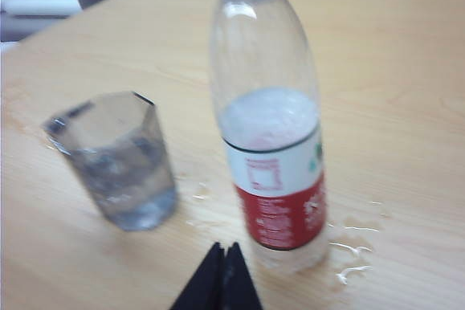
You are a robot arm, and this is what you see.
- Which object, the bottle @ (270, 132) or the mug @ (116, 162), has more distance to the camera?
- The mug.
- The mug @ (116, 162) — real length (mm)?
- 127 mm.
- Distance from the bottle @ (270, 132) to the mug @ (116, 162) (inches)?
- 5.7 in.
